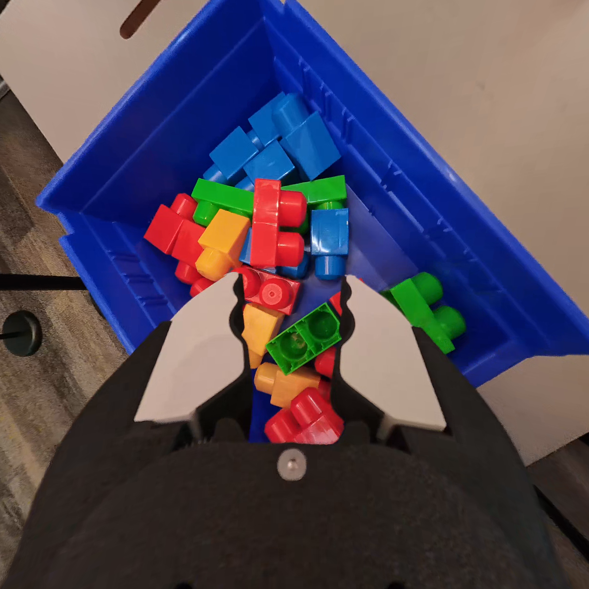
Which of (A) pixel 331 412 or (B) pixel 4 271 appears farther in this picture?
(B) pixel 4 271

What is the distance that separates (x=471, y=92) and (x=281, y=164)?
0.174m

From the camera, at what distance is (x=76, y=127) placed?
0.975ft

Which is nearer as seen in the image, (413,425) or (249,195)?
(413,425)

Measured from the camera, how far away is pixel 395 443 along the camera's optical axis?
62 mm

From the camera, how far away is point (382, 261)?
0.225m

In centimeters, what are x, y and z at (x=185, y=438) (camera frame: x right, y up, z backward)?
(-2.7, -3.5, -6.0)

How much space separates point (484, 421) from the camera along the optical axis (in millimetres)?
62

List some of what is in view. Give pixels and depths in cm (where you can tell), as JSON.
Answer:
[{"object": "blue bin", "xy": [178, 105], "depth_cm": 18.1}, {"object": "upturned green block", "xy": [304, 338]}, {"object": "yellow block", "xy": [259, 328], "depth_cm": 21.6}, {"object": "red two-stud block", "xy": [271, 291], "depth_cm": 20.6}]

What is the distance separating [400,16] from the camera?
0.221m

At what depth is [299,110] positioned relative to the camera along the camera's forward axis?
0.604 feet

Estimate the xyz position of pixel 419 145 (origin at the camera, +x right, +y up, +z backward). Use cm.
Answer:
(6.4, 7.7, -12.7)

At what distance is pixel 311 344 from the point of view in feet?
0.674

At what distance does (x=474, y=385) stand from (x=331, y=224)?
6.10 inches

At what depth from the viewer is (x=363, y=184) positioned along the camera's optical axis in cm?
20.0

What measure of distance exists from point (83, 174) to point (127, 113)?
0.183 feet

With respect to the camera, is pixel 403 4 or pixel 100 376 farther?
pixel 100 376

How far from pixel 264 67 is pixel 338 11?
11.5 cm
